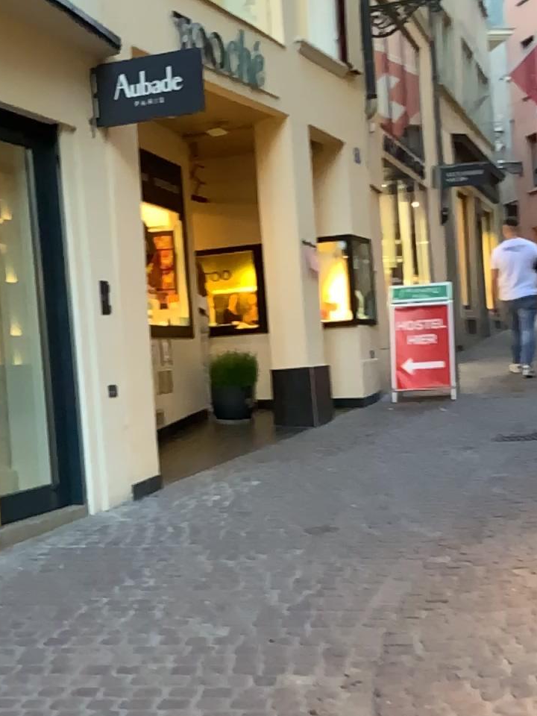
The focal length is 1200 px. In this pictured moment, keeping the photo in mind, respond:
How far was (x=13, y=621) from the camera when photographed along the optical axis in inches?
180

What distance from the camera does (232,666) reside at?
392 cm

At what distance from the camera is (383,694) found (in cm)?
357

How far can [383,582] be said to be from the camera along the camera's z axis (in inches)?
189

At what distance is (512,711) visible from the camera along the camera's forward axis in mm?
3332
